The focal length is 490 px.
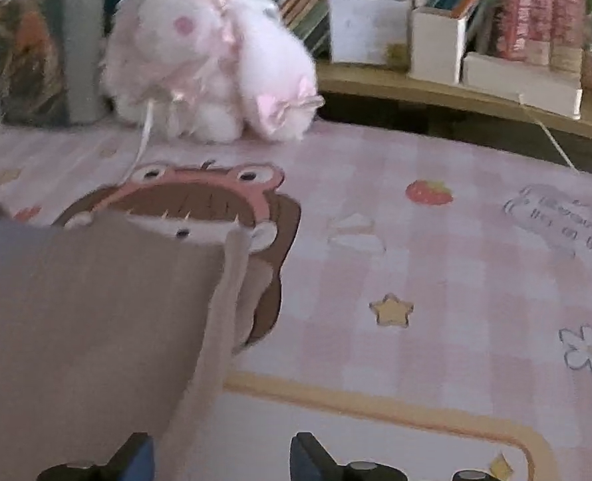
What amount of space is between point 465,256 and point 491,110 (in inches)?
8.16

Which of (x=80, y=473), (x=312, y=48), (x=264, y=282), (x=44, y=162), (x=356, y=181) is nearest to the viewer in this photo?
(x=80, y=473)

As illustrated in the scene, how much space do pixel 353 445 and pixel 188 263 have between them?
6.02 inches

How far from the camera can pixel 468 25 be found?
0.459 m

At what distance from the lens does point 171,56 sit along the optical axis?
1.381 ft

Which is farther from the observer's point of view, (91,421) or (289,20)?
(289,20)

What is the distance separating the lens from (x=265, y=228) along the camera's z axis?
352 millimetres

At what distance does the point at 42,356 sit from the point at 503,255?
0.989 ft

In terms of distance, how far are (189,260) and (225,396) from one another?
102 mm

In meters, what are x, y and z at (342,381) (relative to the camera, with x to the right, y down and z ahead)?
(0.025, 0.070, 0.244)

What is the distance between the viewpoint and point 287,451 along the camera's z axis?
21.2cm

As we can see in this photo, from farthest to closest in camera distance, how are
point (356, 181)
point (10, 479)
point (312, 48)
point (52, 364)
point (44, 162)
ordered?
point (312, 48) → point (44, 162) → point (356, 181) → point (52, 364) → point (10, 479)

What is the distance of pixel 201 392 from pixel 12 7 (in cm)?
53.9

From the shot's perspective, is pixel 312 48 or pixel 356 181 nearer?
pixel 356 181

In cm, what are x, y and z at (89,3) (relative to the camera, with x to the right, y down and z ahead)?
(-21.7, -27.9, 48.5)

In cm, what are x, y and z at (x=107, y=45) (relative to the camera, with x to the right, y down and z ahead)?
(-20.5, -23.3, 51.4)

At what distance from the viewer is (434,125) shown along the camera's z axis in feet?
1.702

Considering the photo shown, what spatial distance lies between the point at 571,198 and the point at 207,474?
0.366 meters

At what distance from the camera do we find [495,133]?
50.6 centimetres

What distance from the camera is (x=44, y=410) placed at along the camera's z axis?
218 mm

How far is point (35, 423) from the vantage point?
0.693 feet

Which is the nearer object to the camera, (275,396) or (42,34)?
(275,396)

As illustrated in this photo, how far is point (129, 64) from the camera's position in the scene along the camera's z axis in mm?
466
